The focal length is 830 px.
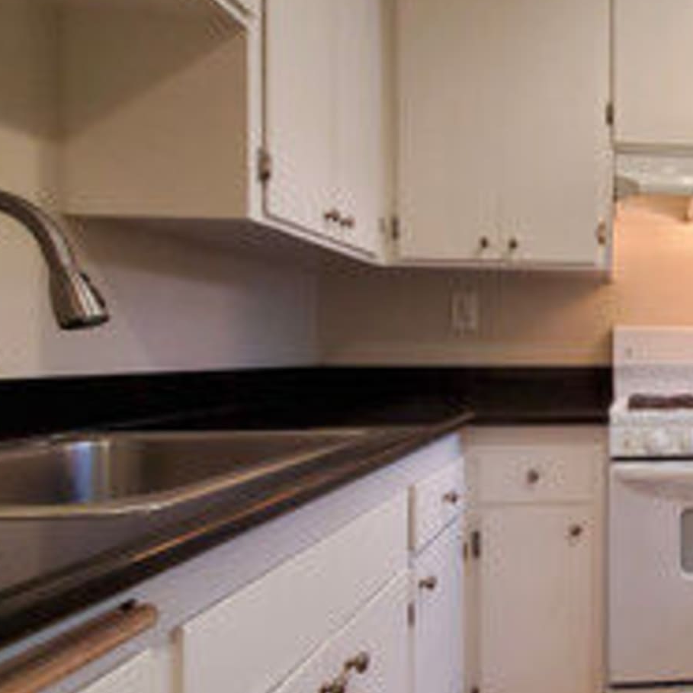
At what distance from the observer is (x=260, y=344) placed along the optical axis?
7.95 feet

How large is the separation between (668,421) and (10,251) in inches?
60.6

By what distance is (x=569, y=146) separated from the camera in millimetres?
2399

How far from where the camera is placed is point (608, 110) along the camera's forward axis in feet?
7.88

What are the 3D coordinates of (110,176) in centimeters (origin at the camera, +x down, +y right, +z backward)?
(-31, -44, -154)

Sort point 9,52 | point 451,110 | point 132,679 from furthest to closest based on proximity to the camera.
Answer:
point 451,110 → point 9,52 → point 132,679

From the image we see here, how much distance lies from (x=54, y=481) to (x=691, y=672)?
63.9 inches

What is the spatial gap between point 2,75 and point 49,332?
0.45 meters

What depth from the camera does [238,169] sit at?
4.86 ft

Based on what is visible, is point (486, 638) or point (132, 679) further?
point (486, 638)

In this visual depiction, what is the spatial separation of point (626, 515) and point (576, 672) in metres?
0.43

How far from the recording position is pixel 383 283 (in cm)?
279

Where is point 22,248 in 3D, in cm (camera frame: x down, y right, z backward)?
(-17, -56, -145)

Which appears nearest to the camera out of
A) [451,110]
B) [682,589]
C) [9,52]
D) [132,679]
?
[132,679]

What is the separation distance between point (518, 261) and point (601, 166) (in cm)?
37

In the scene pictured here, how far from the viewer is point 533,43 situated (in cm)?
239

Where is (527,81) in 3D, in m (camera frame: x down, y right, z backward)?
(-0.76, 0.52, -2.39)

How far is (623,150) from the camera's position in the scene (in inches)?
95.6

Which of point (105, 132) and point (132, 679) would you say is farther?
point (105, 132)

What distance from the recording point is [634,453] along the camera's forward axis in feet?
6.72

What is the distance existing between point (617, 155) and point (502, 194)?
36 cm

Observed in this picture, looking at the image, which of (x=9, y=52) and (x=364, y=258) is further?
(x=364, y=258)

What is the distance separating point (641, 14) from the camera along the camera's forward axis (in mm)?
2404
